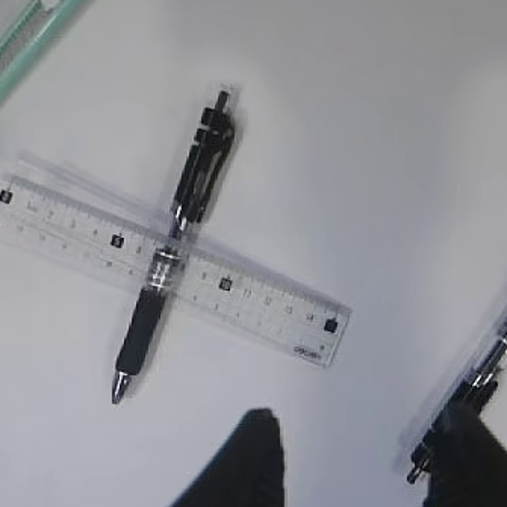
Prompt: If your eyes travel down the frame, which of the knife at pixel (14, 37) or the ruler at pixel (256, 309) is the final one they meet?
Response: the ruler

Prompt: From the camera's viewpoint, on which side of the ruler at pixel (256, 309) is the knife at pixel (14, 37) located: right or left?
Response: left

Prompt: Which is horizontally closer to the image's left edge, the ruler at pixel (256, 309) or the knife at pixel (14, 37)?
Response: the knife

